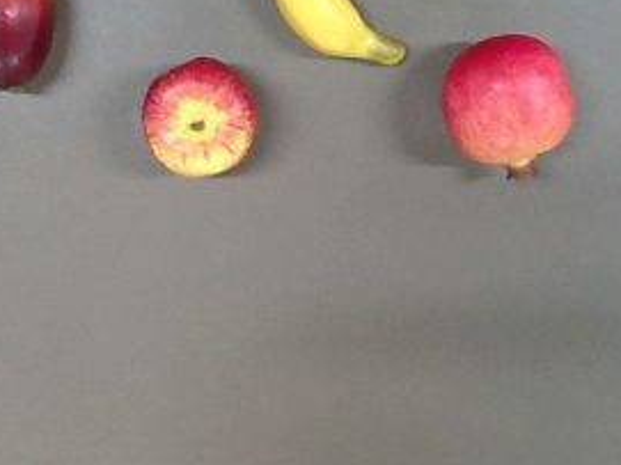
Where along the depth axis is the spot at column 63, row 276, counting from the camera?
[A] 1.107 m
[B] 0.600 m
[B]
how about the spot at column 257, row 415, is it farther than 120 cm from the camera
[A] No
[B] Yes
[A]
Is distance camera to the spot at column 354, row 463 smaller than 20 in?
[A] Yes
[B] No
[B]
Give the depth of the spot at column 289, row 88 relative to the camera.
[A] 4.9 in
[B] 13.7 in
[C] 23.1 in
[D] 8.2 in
[C]
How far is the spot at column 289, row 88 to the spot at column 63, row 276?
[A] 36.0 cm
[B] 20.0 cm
[B]
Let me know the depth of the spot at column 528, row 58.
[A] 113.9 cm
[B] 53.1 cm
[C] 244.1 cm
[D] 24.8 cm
[B]
